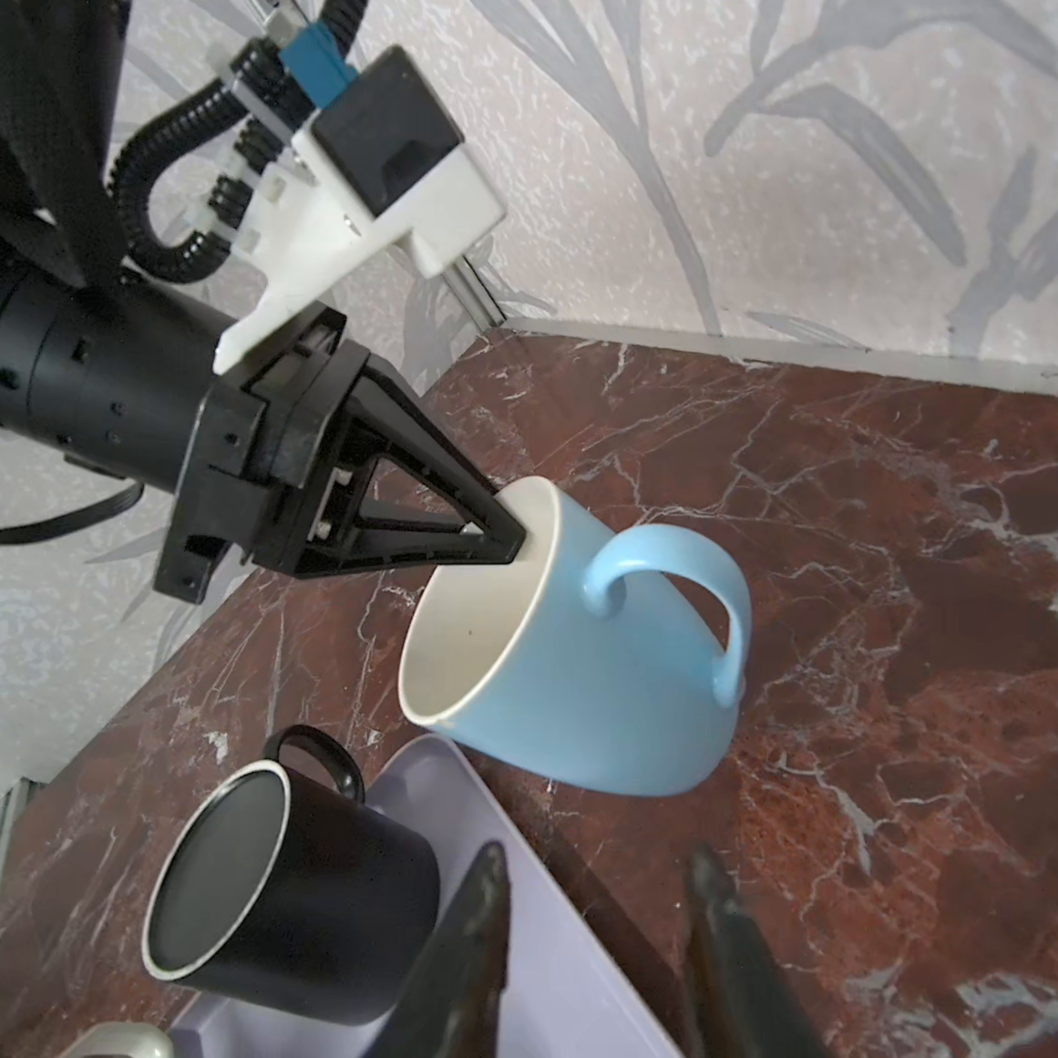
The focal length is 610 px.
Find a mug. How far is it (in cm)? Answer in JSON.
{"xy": [569, 668], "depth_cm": 17.5}
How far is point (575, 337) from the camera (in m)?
0.629
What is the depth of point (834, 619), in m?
0.292
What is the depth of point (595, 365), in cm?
57.0
